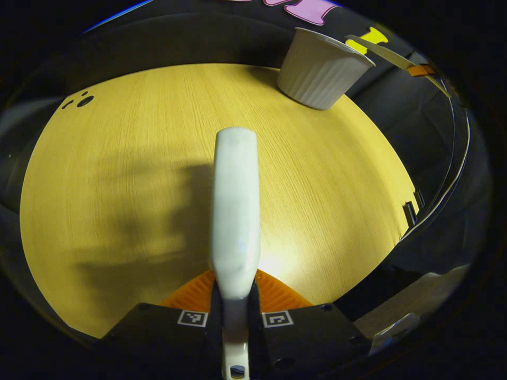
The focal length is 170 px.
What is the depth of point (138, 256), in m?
0.170
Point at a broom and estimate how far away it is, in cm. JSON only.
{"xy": [235, 211], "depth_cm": 10.1}
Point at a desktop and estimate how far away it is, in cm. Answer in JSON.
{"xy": [116, 185], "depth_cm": 19.3}
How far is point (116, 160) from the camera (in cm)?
20.3
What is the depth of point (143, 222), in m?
0.186
